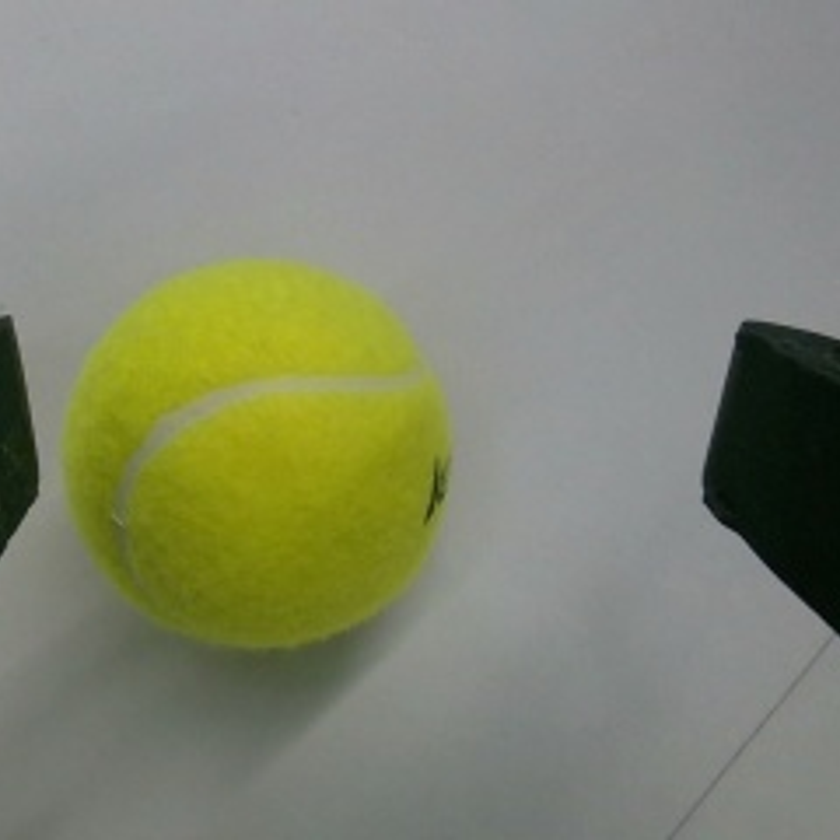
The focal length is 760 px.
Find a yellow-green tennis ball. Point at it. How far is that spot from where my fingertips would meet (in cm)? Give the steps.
Where the fingertips would meet: at (355, 387), depth: about 10.8 cm
Yellow-green tennis ball: at (257, 428), depth: about 10.4 cm
Forward = object depth - fingertip depth = 10.4 - 10.8 = -0.4 cm
Right of the fingertips: about -1.4 cm
Down from the fingertips: about 0.6 cm
Distance = sqrt(forward^2 + right^2 + down^2) = sqrt((-0.4)^2 + (-1.4)^2 + 0.6^2) = 1.6 cm
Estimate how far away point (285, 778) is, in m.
0.142
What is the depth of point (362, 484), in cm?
10.8
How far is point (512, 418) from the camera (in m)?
0.182
